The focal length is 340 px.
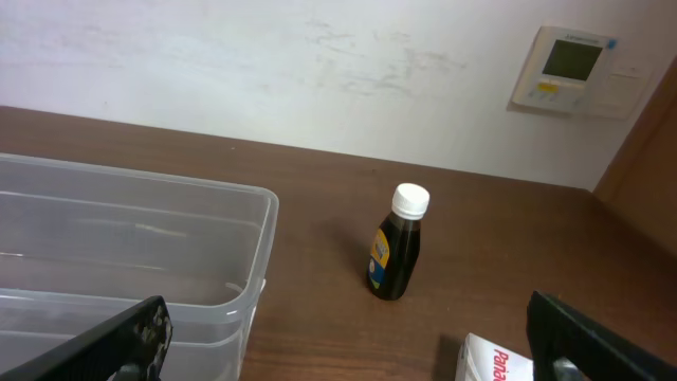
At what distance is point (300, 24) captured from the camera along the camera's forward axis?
53.8cm

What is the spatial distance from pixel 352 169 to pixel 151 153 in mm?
319

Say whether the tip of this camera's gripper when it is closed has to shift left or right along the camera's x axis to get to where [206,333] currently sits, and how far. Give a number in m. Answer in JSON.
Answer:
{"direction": "left", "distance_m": 0.069}

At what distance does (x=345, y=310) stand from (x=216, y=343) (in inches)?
5.81

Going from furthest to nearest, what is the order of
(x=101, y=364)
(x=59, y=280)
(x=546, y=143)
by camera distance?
1. (x=546, y=143)
2. (x=59, y=280)
3. (x=101, y=364)

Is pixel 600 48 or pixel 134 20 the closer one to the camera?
pixel 134 20

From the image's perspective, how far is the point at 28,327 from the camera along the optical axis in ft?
0.597

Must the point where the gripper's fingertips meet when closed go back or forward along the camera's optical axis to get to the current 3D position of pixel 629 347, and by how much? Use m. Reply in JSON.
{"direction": "back", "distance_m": 0.031}

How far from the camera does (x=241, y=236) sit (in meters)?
0.297

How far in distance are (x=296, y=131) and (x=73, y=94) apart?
1.249 ft

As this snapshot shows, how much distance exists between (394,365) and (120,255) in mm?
257

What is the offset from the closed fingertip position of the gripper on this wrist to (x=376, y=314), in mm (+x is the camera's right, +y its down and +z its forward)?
(38, 82, 223)

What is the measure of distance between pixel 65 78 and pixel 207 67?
23.8cm

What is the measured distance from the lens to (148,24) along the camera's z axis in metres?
0.528

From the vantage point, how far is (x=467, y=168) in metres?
0.676

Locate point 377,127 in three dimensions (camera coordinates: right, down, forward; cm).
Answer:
(7.6, -11.2, 62.6)

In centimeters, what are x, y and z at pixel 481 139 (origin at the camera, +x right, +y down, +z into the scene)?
(27.7, -9.4, 64.7)

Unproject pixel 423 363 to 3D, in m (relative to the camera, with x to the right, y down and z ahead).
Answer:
(0.073, 0.144, 0.282)

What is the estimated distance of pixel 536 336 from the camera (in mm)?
82

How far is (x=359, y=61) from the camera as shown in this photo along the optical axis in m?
0.569

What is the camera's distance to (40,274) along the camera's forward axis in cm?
28.6

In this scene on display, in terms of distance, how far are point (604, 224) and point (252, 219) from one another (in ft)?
1.996

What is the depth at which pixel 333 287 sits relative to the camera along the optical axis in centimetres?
34.0

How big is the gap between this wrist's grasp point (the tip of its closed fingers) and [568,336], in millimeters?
55

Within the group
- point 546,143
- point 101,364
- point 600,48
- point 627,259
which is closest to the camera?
point 101,364

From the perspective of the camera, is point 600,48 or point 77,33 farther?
point 600,48

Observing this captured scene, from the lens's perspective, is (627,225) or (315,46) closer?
(315,46)
